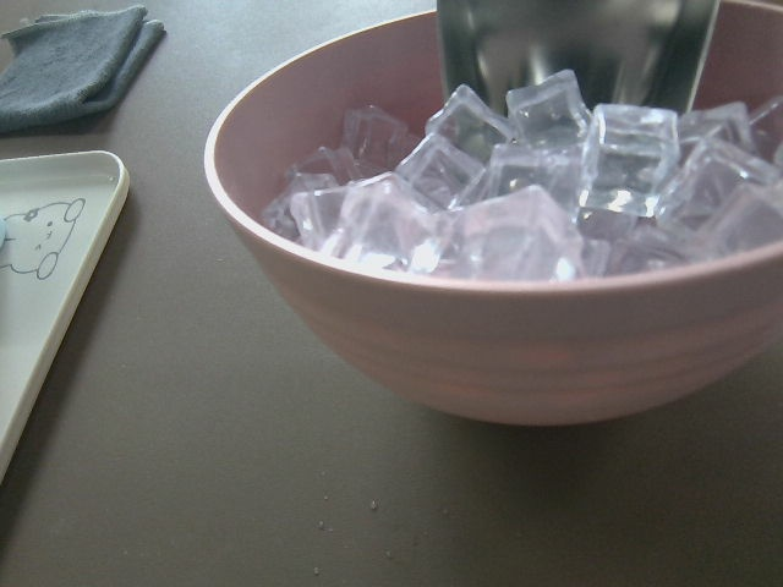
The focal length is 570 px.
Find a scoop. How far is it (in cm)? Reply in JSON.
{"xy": [496, 61], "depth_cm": 20.5}
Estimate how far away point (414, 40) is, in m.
0.230
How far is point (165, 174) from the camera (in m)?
0.357
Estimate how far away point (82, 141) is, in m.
0.396
